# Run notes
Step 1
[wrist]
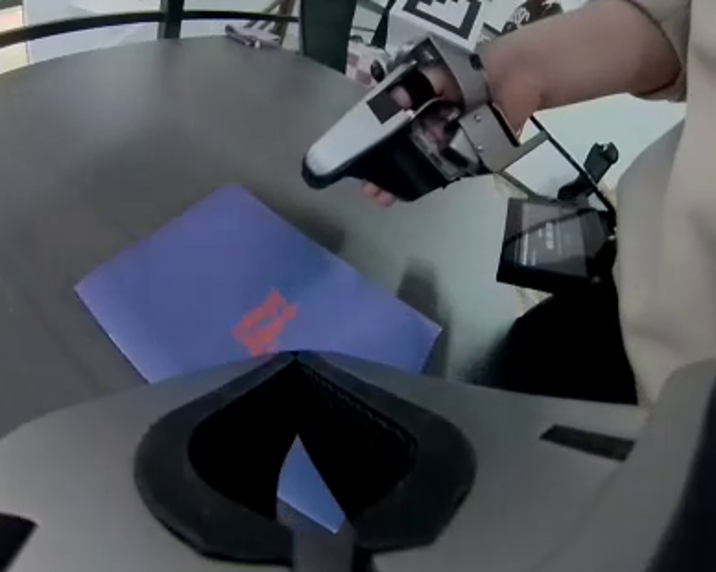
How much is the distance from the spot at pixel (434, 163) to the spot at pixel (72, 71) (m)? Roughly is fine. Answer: 0.59
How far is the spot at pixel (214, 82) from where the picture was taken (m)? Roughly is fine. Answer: 0.37
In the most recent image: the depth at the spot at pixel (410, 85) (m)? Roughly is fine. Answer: 0.18
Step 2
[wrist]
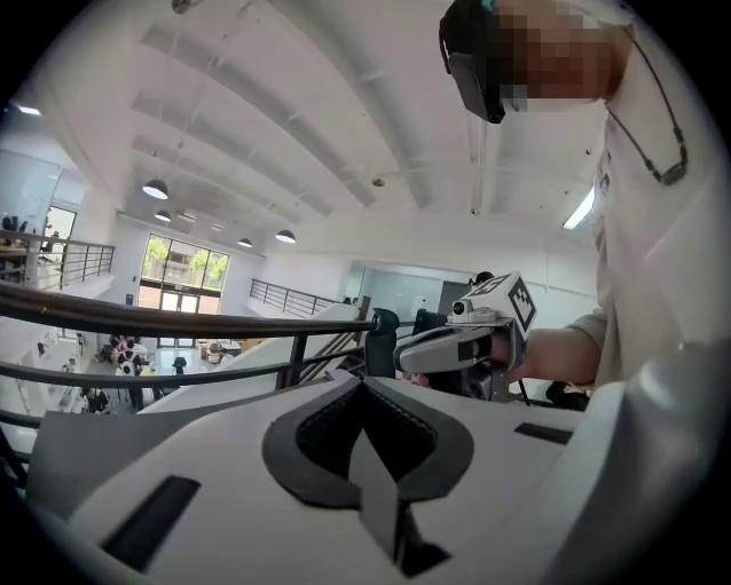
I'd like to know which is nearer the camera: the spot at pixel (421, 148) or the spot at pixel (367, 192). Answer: spot at pixel (421, 148)
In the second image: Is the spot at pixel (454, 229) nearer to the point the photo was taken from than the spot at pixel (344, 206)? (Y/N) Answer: Y.
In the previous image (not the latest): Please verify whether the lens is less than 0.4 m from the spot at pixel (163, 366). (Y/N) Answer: Y.
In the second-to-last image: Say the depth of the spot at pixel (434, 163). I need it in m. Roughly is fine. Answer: 0.23
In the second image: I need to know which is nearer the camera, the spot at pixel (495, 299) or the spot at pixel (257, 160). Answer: spot at pixel (495, 299)
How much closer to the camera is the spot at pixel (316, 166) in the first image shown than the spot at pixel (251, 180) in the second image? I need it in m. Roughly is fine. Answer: 3.39
